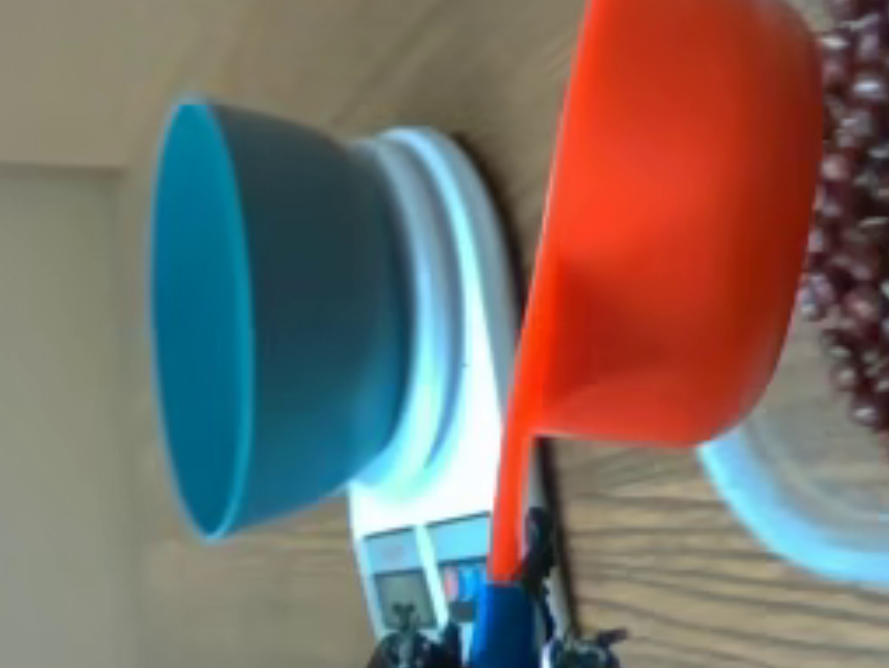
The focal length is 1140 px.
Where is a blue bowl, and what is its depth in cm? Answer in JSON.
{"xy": [274, 267], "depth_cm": 36.5}
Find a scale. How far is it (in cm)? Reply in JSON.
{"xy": [421, 494], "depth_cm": 44.4}
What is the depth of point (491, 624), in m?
0.085
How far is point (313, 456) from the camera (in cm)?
39.1
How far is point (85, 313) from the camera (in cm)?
116.3
